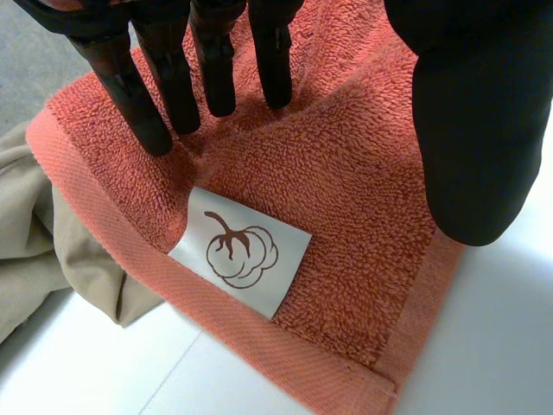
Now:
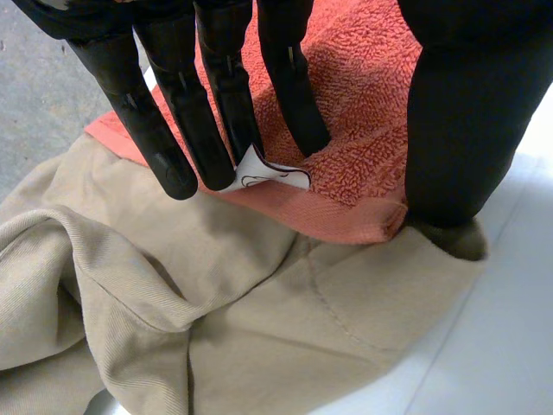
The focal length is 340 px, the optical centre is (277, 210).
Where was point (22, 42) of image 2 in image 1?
[16, 16]
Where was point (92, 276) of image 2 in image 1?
[60, 193]
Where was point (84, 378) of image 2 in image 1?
[43, 276]
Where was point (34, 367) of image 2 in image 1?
[6, 261]
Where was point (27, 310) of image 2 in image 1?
[8, 215]
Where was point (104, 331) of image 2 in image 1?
[64, 233]
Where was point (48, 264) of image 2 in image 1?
[28, 184]
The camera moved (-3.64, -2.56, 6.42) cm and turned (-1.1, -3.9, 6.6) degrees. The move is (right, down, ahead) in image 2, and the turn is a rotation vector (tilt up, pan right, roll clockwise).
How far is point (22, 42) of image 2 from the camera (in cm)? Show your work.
In image 1: (16, 16)
Lens distortion: small
Corrected for the turn = (16, 16) rotated by (1.1, 3.9, -6.6) degrees = (29, 46)
Shift in x = 29 - 22 = 7 px, too small to triangulate
Depth ≈ 42.7 cm
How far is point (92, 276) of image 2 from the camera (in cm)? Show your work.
In image 1: (60, 193)
Lens distortion: small
Corrected for the turn = (60, 193) rotated by (1.1, 3.9, -6.6) degrees = (90, 210)
Shift in y = 210 - 276 = -66 px
Pixels from centre = 210 - 210 = 0 px
Depth = (focal length · move down - pixels from centre · move ahead) / shift = (340 · (-2.56) - 0 · 6.42) / (-66) = (-870.4 - 0) / (-66) = -870.4 / (-66) = 13.2 cm
